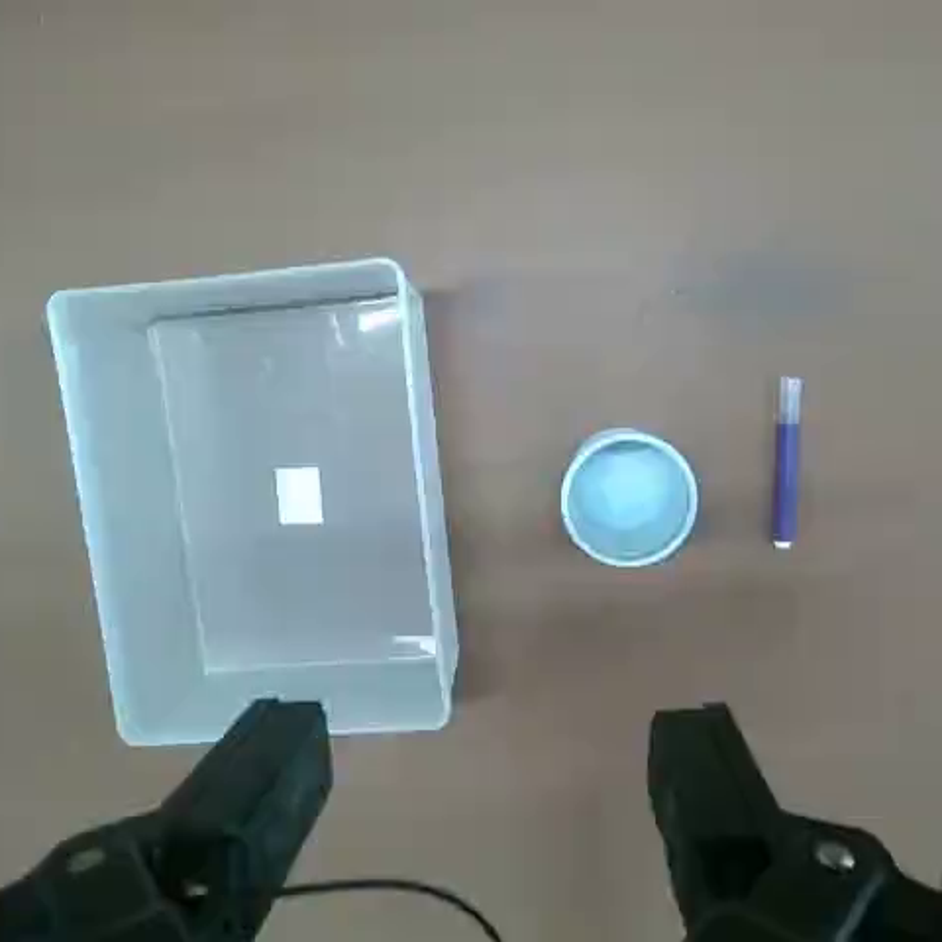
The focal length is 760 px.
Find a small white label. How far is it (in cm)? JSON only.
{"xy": [299, 505], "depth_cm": 61.1}
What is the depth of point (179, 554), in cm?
61.5
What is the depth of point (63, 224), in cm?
59.0
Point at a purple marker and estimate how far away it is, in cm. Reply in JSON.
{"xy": [787, 391], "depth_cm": 58.2}
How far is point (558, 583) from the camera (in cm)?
61.3
